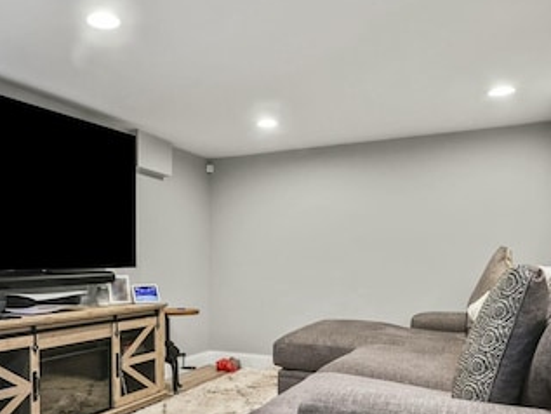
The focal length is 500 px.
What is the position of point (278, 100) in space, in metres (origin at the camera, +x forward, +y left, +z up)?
(3.64, 0.00, 0.74)

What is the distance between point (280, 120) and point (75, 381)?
8.24 feet

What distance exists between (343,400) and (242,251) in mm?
3932

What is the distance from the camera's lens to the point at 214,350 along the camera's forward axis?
526 centimetres

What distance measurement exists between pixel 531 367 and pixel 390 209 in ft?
11.0

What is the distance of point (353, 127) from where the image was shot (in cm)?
444

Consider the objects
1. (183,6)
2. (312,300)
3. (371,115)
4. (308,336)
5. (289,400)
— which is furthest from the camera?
(312,300)

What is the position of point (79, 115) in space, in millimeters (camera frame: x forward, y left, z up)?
(3753, 1515, 690)

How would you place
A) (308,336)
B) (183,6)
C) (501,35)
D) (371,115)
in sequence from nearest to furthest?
(183,6) → (501,35) → (308,336) → (371,115)

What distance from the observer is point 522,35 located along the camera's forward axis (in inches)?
109

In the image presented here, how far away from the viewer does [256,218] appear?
527cm

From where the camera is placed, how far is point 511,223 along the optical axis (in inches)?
174

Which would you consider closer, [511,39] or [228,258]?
[511,39]

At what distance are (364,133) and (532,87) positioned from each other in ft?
4.52

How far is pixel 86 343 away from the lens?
2.92 m

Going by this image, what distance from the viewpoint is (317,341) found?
3.20m

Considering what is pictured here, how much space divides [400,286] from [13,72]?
140 inches

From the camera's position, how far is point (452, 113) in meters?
4.13

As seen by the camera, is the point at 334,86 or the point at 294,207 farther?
the point at 294,207

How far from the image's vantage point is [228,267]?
5340mm

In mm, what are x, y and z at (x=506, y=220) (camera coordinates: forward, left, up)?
(4446, -1899, -133)

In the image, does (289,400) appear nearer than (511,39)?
Yes

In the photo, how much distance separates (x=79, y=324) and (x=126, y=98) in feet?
5.25
